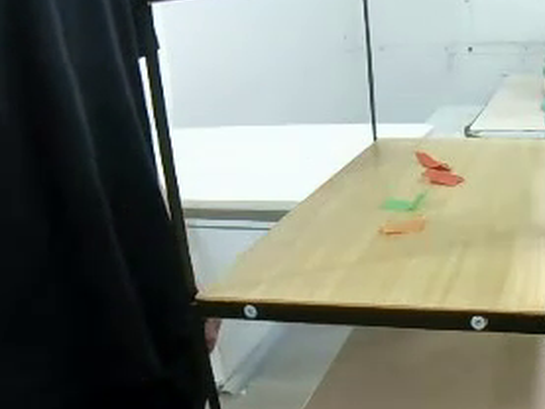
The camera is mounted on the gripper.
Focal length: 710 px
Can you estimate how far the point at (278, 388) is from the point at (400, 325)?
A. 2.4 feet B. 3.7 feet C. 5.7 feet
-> C
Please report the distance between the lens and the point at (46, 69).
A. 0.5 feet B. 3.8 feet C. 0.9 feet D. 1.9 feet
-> D
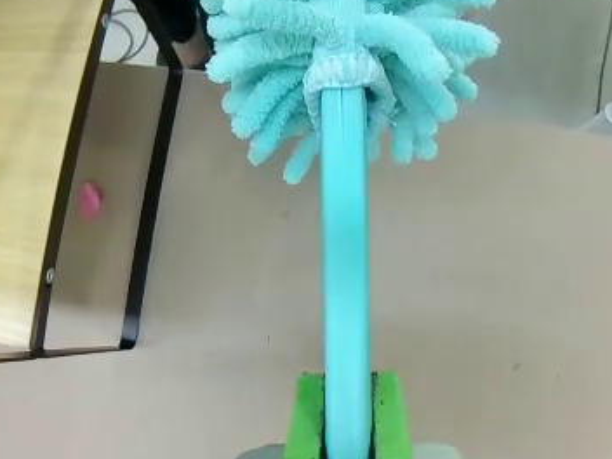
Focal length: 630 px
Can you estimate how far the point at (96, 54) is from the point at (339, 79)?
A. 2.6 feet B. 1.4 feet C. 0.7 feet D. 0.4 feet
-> C
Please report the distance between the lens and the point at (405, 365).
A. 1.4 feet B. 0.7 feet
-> A
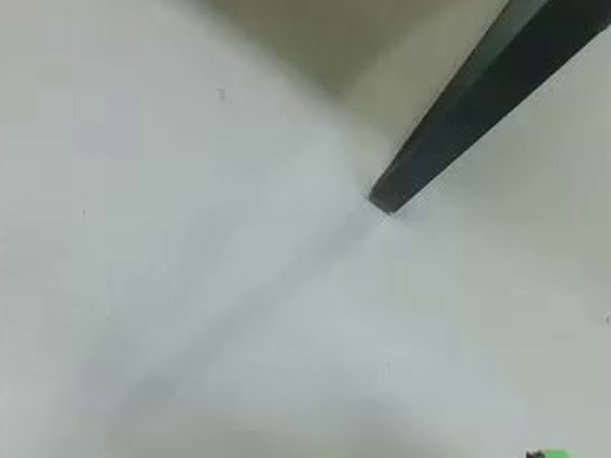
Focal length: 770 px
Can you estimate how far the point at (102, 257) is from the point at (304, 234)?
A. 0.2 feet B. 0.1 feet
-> A
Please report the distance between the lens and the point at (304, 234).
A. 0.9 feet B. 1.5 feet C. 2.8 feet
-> A
